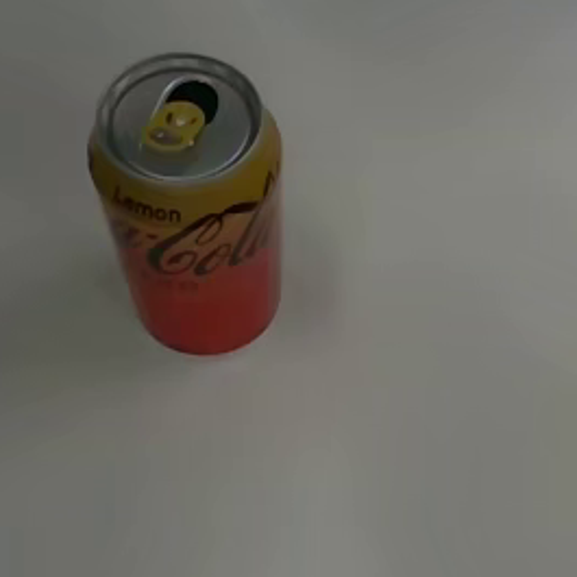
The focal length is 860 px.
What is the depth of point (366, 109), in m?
0.43
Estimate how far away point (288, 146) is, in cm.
42.1
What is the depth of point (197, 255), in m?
0.29
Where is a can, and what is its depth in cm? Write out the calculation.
Pixel: (186, 177)
Edge pixels: (103, 204), (279, 204)
Span in the image = 279 − 103 = 176 px
True span ≈ 5.9 cm
Depth = focal length × true span ÷ span in the image = 860 × 5.9 ÷ 176 = 28.8 cm
